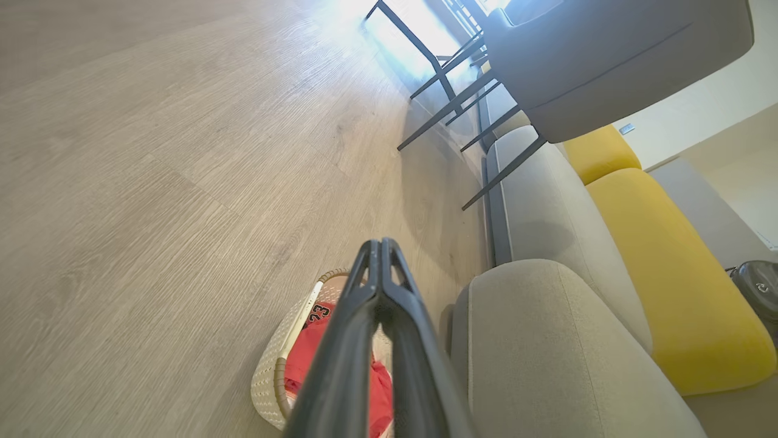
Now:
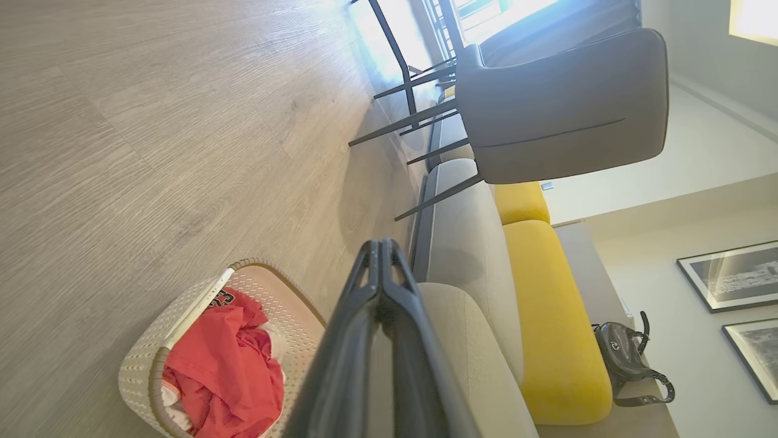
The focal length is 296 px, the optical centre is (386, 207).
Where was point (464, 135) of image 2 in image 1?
[513, 103]
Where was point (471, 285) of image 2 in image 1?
[564, 255]
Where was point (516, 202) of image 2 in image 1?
[595, 155]
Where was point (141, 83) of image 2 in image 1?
[213, 148]
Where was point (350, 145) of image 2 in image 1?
[399, 149]
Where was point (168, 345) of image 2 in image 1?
[283, 356]
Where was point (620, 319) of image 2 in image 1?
[761, 255]
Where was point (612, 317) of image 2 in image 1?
[751, 255]
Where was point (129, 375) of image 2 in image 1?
[259, 389]
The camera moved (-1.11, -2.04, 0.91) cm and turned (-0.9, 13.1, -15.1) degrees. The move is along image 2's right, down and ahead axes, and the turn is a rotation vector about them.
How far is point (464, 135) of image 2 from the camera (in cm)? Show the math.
Same point in image 1: (513, 103)
Lens distortion: small
Without the rotation = (513, 103) rotated by (0.9, -13.1, 15.1) degrees = (461, 132)
Disparity in x = 461 - 464 = -3 px, too small to triangulate
Depth ≈ 206.1 cm
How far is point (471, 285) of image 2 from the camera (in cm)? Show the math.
Same point in image 1: (564, 255)
Lens distortion: small
Without the rotation = (564, 255) rotated by (0.9, -13.1, 15.1) degrees = (466, 278)
Disparity in y = 278 - 285 = -7 px, too small to triangulate
Depth ≈ 104.1 cm
